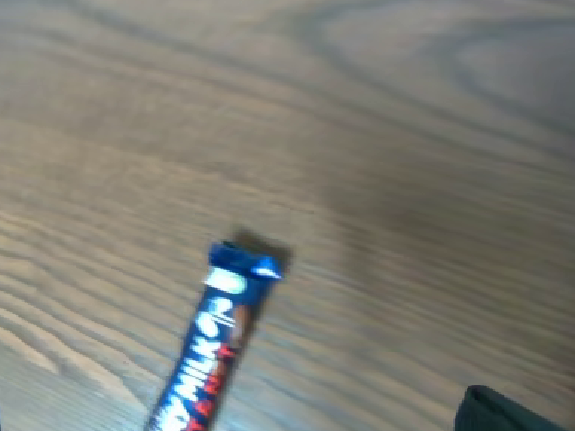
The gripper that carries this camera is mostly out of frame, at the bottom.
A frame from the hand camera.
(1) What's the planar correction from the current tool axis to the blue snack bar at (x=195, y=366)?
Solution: 13 millimetres left, then 91 millimetres down
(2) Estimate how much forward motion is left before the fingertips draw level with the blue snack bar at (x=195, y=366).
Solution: about 119 millimetres
